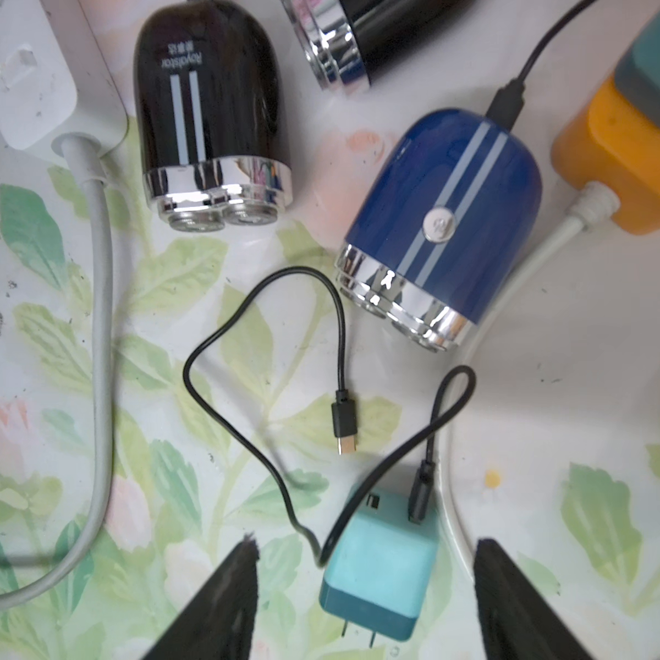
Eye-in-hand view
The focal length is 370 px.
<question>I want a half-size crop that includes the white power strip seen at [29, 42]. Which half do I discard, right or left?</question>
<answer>Right.</answer>
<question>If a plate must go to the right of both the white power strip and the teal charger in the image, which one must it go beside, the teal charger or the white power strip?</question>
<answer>The teal charger.</answer>
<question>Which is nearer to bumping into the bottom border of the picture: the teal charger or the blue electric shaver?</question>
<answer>The teal charger.</answer>
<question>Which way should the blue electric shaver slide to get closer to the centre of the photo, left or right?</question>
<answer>Left.</answer>
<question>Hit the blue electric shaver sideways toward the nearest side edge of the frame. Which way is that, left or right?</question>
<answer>Right.</answer>
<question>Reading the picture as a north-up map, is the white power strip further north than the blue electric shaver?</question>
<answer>Yes.</answer>
